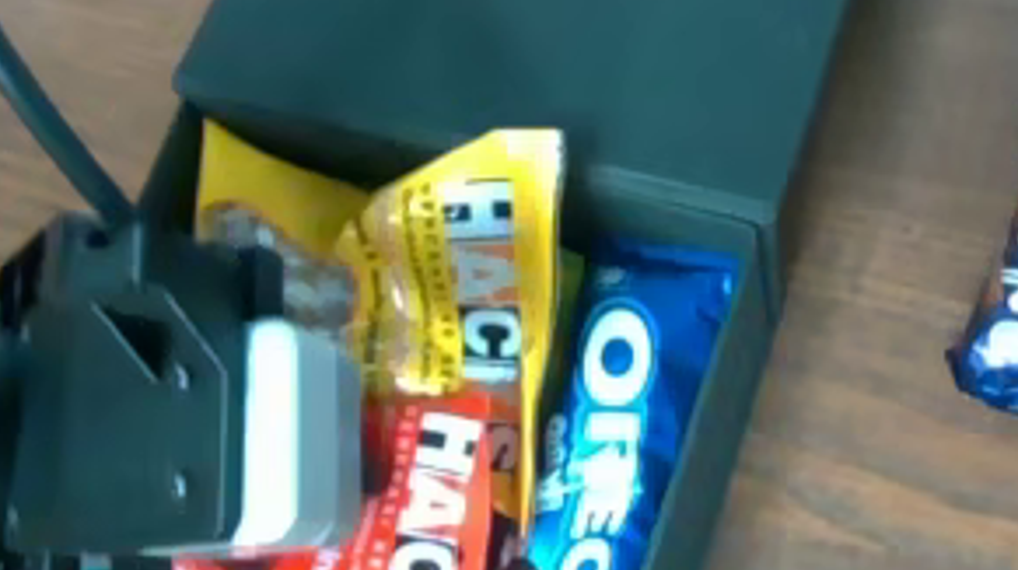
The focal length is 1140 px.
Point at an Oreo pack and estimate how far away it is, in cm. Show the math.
Pixel: (652, 302)
Edge pixels: (534, 508), (648, 543)
Size in pixels = √((648 − 534)² + (543 − 508)²) = 119 px
True size ≈ 3.4 cm
Depth = focal length × true size / size in pixels = 1140 × 3.4 / 119 = 32.6 cm
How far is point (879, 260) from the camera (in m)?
0.39
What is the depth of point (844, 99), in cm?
40.4
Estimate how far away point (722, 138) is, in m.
0.32
